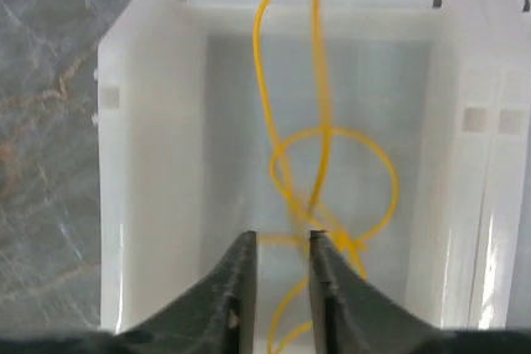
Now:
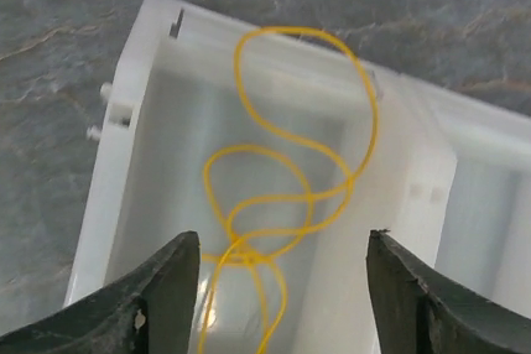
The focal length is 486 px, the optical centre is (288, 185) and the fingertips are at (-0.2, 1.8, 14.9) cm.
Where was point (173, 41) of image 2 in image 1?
[186, 5]
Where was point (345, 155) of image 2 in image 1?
[430, 84]
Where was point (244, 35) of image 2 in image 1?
out of view
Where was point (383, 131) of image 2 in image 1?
[442, 48]
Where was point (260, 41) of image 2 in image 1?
out of view
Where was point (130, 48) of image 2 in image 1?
[114, 29]
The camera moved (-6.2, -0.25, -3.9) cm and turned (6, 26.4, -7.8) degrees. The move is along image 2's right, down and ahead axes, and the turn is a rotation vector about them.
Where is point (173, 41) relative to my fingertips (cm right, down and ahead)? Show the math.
Same point in image 1: (186, 5)
Lens distortion: small
Without the rotation = (186, 5) rotated by (-6, -26.4, 7.8) degrees = (-54, -3)
Shift in x = -54 - 173 = -227 px
Pixels from centre = -54 - 288 = -342 px
Depth = (focal length * move right - pixels from centre * move ahead) / shift = (486 * (-6.2) - (-342) * (-3.9)) / (-227) = (-3013.2 - 1333.8) / (-227) = -4347 / (-227) = 19.1 cm
Right of the camera = (x - centre x) * depth / focal length = (173 - 288) * 19.1 / 486 = -4.5 cm
Down from the camera = (y - centre y) * depth / focal length = (41 - 185) * 19.1 / 486 = -5.7 cm
From the fingertips = (right, down, depth) - fingertips = (-4.5, -5.7, 19.1) - (-0.2, 1.8, 14.9) = (-4.3, -7.5, 4.2) cm
Between the fingers? no
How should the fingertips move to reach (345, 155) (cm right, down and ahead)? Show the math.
Same point in image 1: (430, 84)
Lens distortion: small
Without the rotation = (430, 84) rotated by (-6, -26.4, 7.8) degrees = (210, 143)
Shift in x = 210 - 345 = -135 px
Pixels from centre = 210 - 288 = -78 px
Depth = (focal length * move right - pixels from centre * move ahead) / shift = (486 * (-6.2) - (-78) * (-3.9)) / (-135) = (-3013.2 - 304.2) / (-135) = -3317.4 / (-135) = 24.6 cm
Right of the camera = (x - centre x) * depth / focal length = (345 - 288) * 24.6 / 486 = 2.9 cm
Down from the camera = (y - centre y) * depth / focal length = (155 - 185) * 24.6 / 486 = -1.5 cm
From the fingertips = (right, down, depth) - fingertips = (2.9, -1.5, 24.6) - (-0.2, 1.8, 14.9) = (3.1, -3.3, 9.7) cm
Between the fingers? no
